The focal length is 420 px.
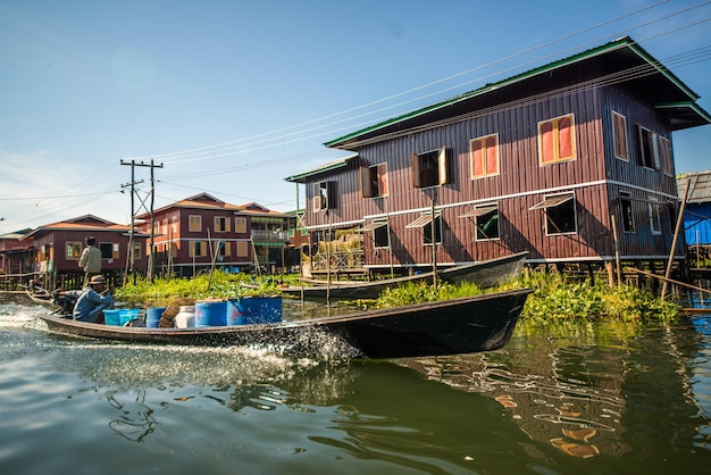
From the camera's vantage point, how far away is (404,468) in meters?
3.43

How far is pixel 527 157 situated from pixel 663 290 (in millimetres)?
5785

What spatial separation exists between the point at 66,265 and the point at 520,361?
34598mm

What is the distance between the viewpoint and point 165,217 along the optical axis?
38688 mm

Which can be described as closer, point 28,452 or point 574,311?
point 28,452

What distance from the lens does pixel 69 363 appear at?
25.0 ft

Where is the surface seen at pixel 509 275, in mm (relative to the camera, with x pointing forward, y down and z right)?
(12656, 1153, 4665)

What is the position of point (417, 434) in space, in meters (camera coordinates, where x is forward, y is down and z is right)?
(4.07, 1.92, 0.60)

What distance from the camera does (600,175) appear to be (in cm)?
1244

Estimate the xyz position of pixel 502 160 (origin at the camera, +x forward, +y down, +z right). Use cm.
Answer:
(1468, -270, 517)

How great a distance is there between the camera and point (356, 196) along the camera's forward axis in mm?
20172

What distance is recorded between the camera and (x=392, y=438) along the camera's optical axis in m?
4.02

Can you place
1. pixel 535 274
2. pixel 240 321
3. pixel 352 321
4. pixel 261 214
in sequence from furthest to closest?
pixel 261 214 → pixel 535 274 → pixel 240 321 → pixel 352 321

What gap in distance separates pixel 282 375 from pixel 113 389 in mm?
2329

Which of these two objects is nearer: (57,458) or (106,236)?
(57,458)

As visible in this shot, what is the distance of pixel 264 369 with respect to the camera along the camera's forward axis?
6.61 metres

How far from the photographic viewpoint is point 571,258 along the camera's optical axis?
42.3 feet

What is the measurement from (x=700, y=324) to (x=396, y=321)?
760cm

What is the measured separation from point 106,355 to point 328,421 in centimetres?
583

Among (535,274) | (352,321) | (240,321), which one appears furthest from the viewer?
(535,274)

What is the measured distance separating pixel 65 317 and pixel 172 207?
2725 centimetres

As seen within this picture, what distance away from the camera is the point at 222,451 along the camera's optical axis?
12.5 ft

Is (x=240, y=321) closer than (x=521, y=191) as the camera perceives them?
Yes
